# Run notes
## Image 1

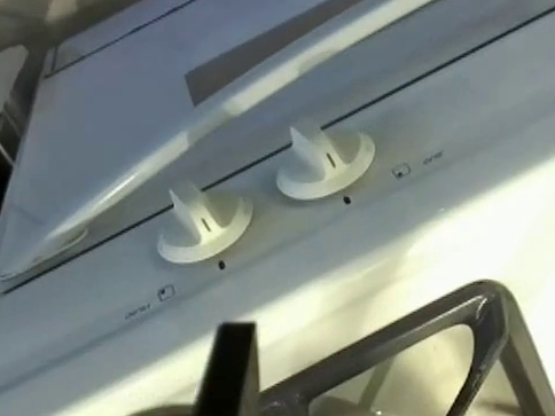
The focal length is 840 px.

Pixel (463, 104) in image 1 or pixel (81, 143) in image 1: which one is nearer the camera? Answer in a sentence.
Pixel (463, 104) in image 1 is closer to the camera.

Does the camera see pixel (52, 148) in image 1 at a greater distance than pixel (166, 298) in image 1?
yep

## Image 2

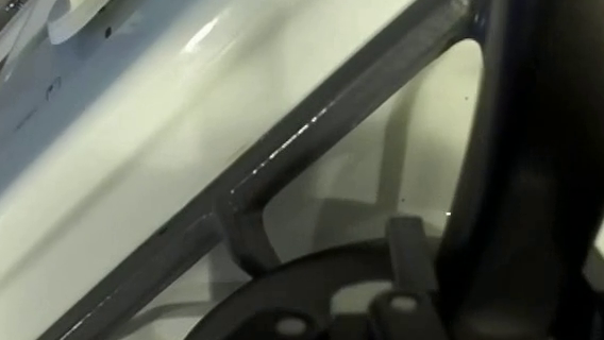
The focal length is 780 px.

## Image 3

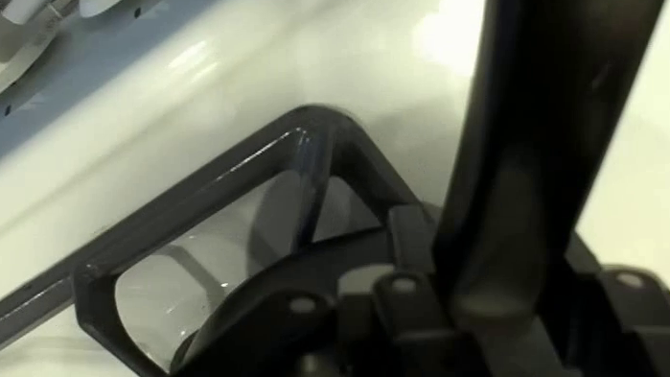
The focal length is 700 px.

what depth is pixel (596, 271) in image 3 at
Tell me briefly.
13.4 cm, roughly.

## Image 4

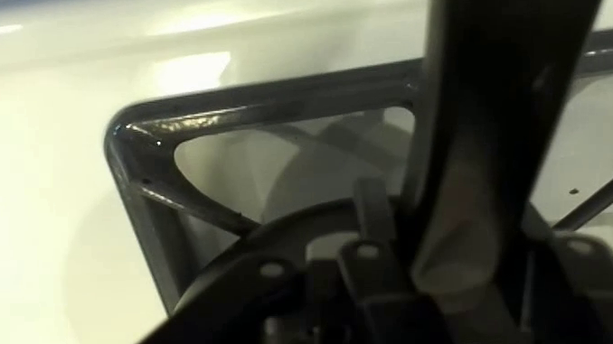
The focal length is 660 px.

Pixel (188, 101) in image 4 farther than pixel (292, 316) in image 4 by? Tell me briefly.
Close to 15.1 cm.

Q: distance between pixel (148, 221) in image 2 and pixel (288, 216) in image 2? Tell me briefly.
Somewhere around 5.9 cm.

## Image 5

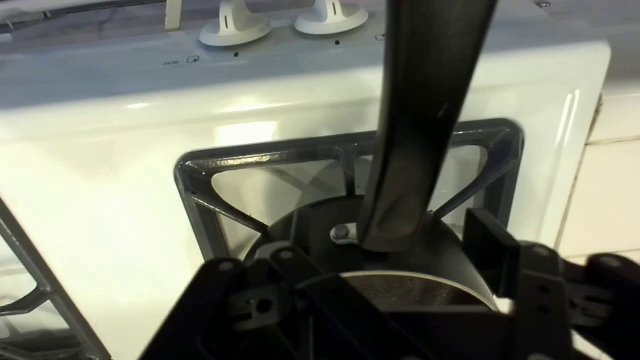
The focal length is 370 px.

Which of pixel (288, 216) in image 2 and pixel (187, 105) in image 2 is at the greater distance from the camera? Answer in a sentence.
The farther one is pixel (288, 216) in image 2.

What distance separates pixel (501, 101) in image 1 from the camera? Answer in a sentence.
Its depth is about 46.4 cm.

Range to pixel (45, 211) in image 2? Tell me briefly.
Depth: 28.8 cm.

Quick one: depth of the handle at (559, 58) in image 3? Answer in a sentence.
The handle at (559, 58) in image 3 sits about 10.6 cm away.

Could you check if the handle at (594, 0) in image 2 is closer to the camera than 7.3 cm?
nope

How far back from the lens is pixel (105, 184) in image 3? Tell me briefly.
28.5 cm or so.

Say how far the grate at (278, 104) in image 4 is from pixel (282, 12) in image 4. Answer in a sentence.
I'd say 3.9 cm.

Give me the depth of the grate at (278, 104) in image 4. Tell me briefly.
26.9 cm.

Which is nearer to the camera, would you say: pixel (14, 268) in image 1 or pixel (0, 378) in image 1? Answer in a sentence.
Pixel (0, 378) in image 1 is closer.

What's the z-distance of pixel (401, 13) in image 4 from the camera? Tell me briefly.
Somewhere near 25.0 cm.

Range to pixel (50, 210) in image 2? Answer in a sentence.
I'd say 28.8 cm.

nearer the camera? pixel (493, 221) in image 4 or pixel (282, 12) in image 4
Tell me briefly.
Looks like pixel (493, 221) in image 4.

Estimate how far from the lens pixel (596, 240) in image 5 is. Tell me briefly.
Depth: 32.7 cm.

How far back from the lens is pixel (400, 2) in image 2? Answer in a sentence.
It's 24.9 cm away.

